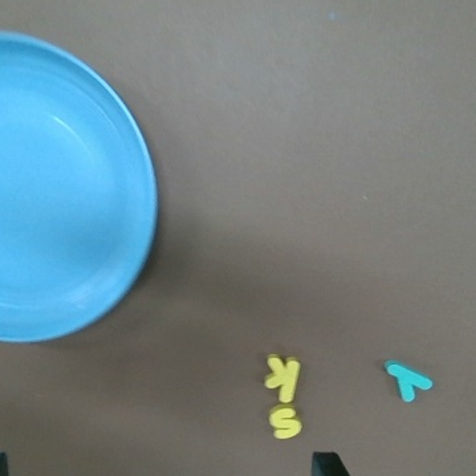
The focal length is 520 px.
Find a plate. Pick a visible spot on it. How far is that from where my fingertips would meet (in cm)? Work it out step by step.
Where the fingertips would meet: at (161, 464), depth ≈ 16.4 cm
Plate: at (4, 186), depth ≈ 35.1 cm
Ahead = object depth − fingertip depth = 35.1 − 16.4 = 18.7 cm
Right of the fingertips ≈ -11.9 cm
Down from the fingertips ≈ -11.9 cm
Distance = √(ahead² + right² + down²) = √(18.7² + (-11.9)² + (-11.9)²) = 25.2 cm
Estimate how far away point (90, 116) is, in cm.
33.5
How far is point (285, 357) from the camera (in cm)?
37.6
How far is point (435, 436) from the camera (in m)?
0.385
